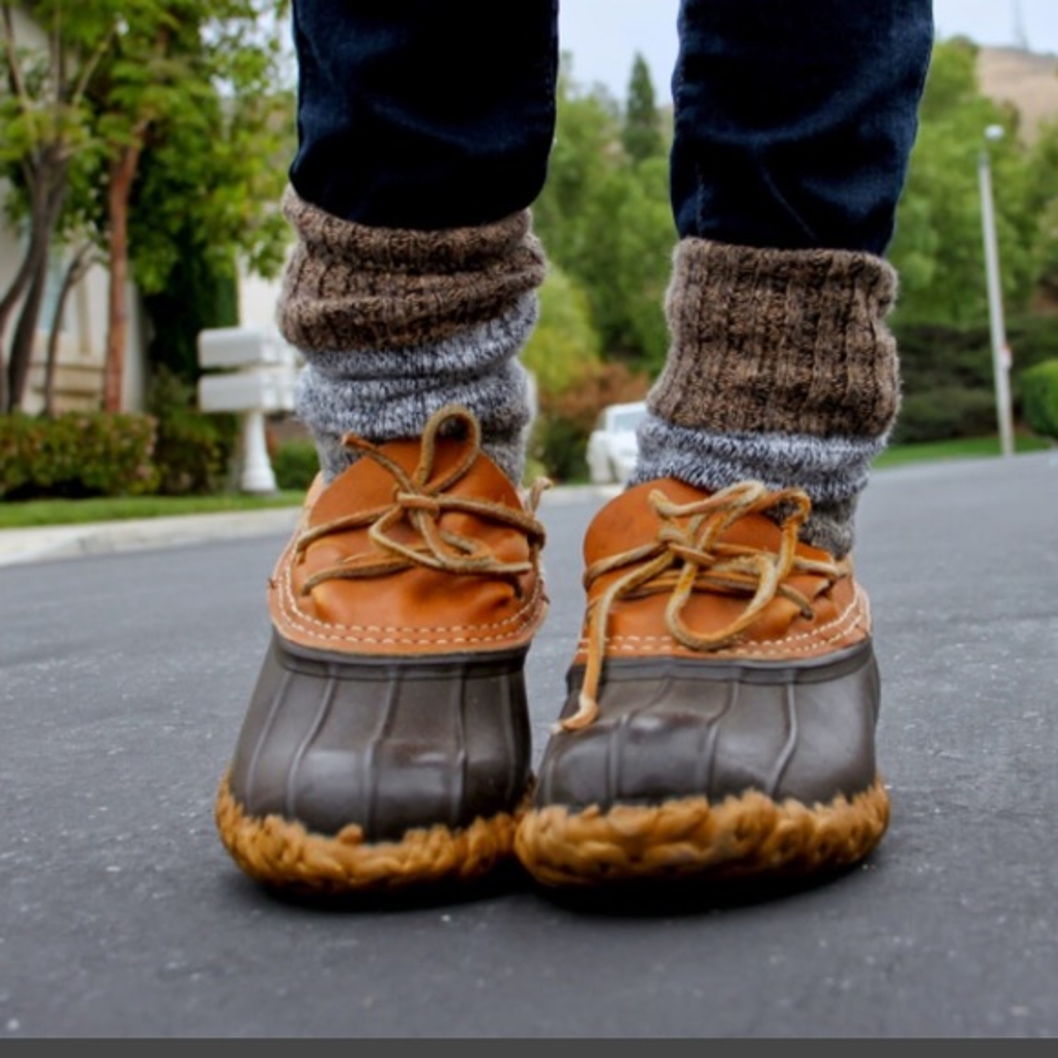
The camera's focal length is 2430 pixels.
- Can you tell whether the knit wool sock @ [776, 378] is broader than 0.2 metres? Write 1 for yes and 0 for no.
- 0
- Distance of the boot sole @ [701, 840] from the lens? Round it.
- 0.69 metres
- Say the depth of the tied lace bow @ [701, 570]. Round it.
- 0.77 metres
- How far are the boot sole @ [701, 840] and the knit wool sock @ [776, 378] from each other? Round it.
- 0.17 metres
